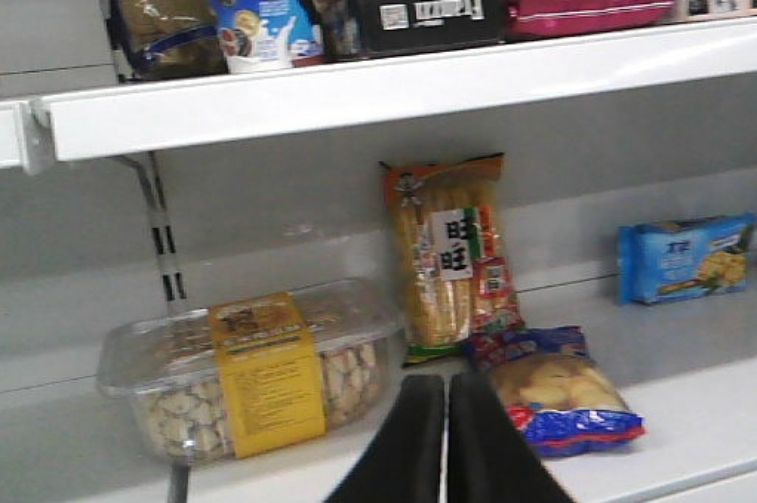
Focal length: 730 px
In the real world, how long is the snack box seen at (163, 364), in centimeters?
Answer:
I'd put the snack box seen at (163, 364) at 20.1 centimeters.
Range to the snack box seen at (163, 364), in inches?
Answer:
The depth is 22.7 inches.
